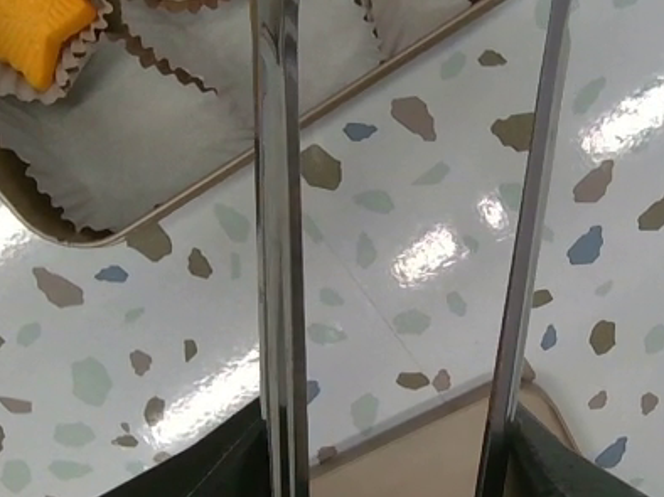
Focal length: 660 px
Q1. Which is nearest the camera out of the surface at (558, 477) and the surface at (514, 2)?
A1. The surface at (558, 477).

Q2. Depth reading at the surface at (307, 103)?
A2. 9.6in.

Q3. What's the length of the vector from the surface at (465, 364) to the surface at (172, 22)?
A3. 6.7in.

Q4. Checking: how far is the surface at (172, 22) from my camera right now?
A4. 8.9in.

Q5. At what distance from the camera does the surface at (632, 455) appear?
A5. 11.2in.

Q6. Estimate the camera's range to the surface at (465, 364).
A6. 10.8in.

